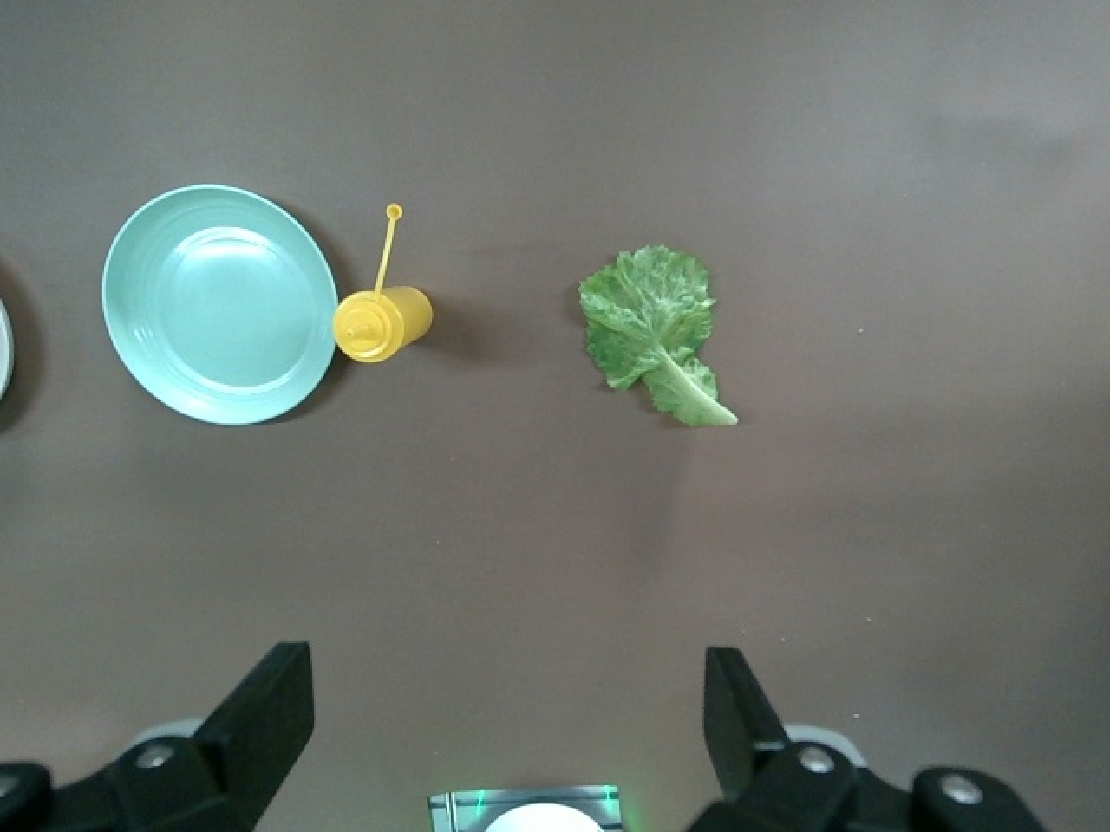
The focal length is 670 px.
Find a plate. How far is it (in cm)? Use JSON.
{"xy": [221, 299], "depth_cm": 57.7}
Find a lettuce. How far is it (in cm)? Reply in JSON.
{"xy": [646, 304], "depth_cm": 56.8}
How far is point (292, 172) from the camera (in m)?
0.559
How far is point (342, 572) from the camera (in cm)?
63.8
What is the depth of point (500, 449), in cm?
61.3
